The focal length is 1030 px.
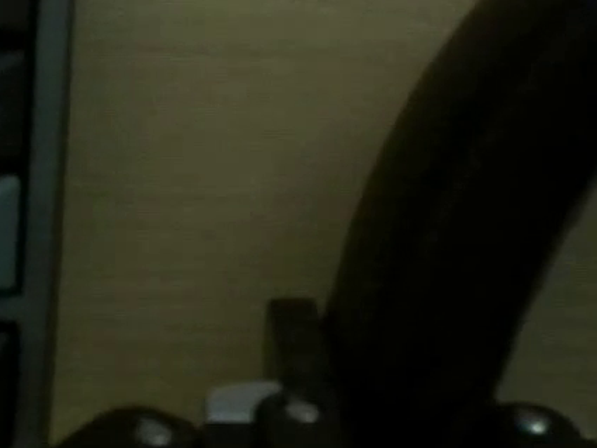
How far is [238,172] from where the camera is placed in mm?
182

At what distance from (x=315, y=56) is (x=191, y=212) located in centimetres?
3.5

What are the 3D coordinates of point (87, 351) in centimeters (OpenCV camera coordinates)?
(-3.8, 2.3, 18.2)

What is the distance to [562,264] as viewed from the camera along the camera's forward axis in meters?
0.19

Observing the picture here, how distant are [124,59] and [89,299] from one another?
0.140 feet

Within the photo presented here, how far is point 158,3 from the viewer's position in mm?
177

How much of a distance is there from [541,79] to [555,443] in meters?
0.04

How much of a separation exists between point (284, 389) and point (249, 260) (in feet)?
0.18

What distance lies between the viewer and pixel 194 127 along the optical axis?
0.18 m

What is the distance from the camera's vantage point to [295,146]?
0.600 feet

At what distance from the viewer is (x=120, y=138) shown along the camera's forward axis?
179mm

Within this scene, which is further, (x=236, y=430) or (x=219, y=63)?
(x=219, y=63)

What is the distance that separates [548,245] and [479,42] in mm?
25

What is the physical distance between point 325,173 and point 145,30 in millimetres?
40

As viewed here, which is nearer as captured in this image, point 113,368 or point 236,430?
point 236,430

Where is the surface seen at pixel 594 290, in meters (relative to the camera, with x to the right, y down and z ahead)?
(0.053, 0.012, 0.192)

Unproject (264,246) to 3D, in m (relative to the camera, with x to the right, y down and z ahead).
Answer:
(-0.006, 0.004, 0.184)

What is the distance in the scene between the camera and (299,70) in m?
0.18

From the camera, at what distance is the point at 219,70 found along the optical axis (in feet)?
0.59

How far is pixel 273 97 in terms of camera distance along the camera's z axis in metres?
0.18
